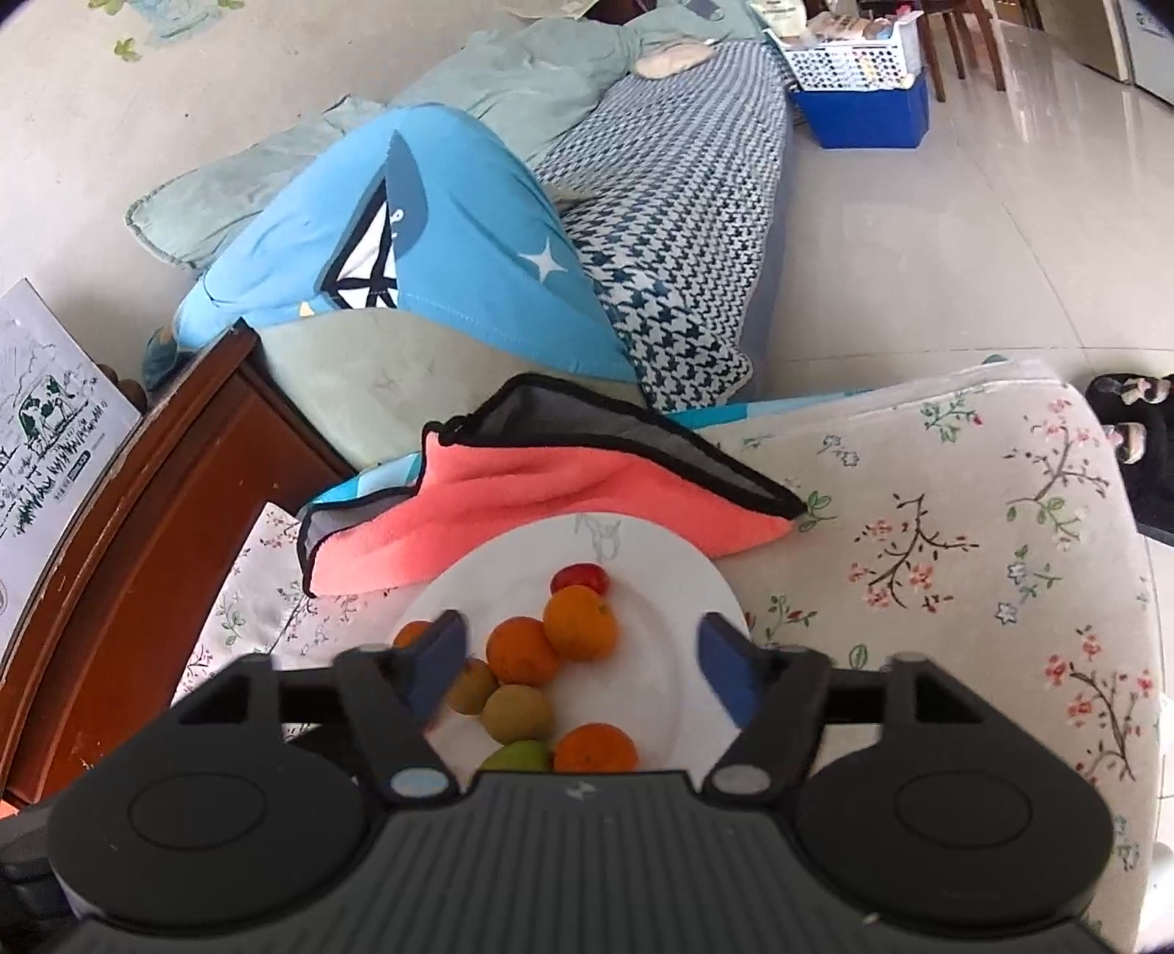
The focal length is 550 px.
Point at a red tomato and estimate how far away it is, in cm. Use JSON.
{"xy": [580, 574], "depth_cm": 24.6}
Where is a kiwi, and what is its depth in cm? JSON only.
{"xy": [515, 713], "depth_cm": 20.7}
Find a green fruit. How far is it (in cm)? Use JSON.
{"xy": [519, 756], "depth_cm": 18.9}
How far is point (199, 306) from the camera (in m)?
0.413
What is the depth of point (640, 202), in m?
0.478
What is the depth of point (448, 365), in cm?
36.5
